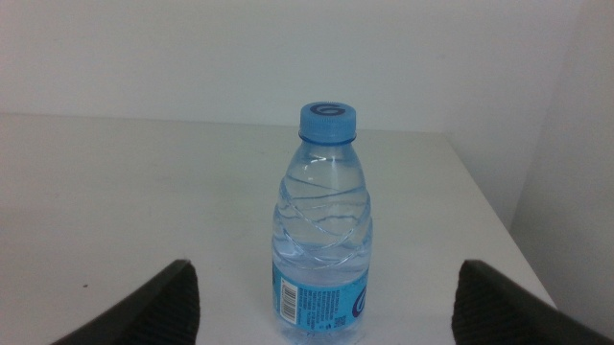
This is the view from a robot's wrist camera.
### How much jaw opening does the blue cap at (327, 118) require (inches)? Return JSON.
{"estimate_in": 1.2}

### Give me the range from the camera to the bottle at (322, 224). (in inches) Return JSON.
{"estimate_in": 9.6}

